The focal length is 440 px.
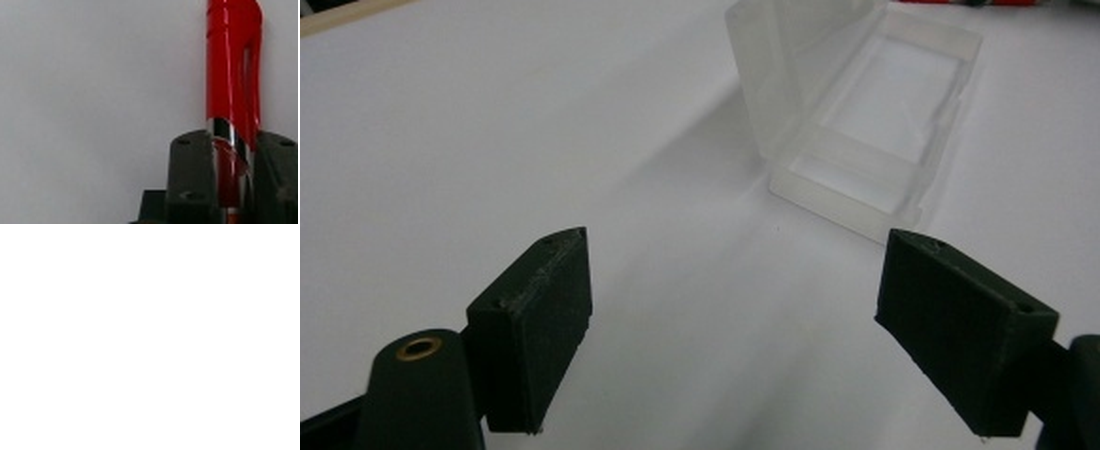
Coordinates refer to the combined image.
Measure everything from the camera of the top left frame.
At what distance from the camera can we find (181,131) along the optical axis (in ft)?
0.390

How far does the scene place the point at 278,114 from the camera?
0.391 ft

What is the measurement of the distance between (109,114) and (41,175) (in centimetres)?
2.4

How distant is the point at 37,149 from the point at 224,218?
59 millimetres

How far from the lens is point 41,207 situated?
0.113 meters

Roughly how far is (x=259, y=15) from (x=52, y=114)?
0.063 m

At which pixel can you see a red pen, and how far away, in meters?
(235, 56), 0.103 meters

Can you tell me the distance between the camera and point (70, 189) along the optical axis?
0.375 ft

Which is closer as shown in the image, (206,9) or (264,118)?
(264,118)

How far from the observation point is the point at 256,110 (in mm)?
98

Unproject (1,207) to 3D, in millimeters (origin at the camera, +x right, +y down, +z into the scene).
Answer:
(-38, 24, 114)

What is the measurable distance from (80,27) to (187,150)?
0.216 ft

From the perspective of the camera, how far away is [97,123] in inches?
4.79

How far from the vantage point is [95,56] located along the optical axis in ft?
0.430

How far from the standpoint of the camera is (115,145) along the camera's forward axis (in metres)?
0.119

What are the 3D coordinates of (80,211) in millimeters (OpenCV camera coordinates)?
(-17, 25, 112)
